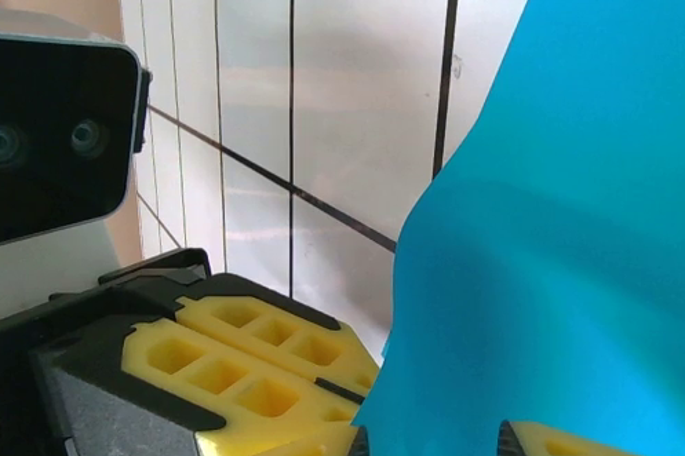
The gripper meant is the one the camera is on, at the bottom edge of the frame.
the teal sheet at column 630, row 265 offset from the jaw tips along pointing direction (mm): 24
the teal sheet at column 630, row 265 lateral offset from the fingertips (mm): 38 right
required vertical gripper shift to the teal sheet at column 630, row 265, wrist frame (mm): 23 up
